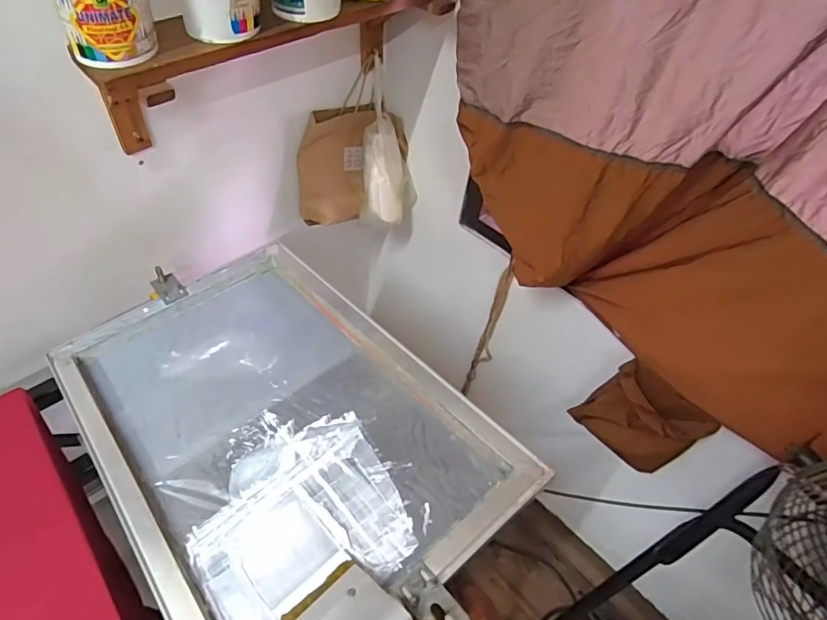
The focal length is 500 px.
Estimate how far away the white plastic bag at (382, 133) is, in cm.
117.5
